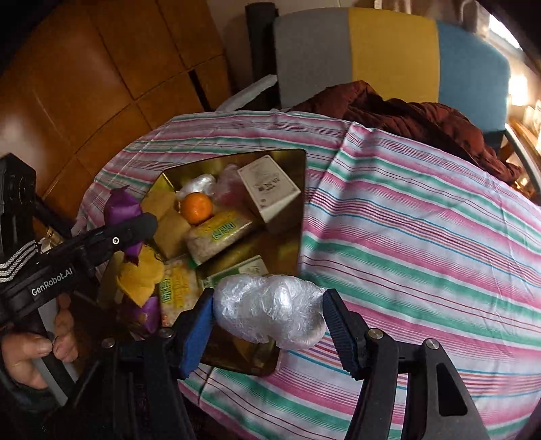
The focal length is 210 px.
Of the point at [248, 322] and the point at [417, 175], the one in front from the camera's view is the point at [248, 322].
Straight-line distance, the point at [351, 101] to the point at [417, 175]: 32.4 cm.
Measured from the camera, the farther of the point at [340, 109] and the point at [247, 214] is the point at [340, 109].
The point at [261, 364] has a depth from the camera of 18.7 cm.
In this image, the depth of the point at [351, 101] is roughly 44.7 cm.
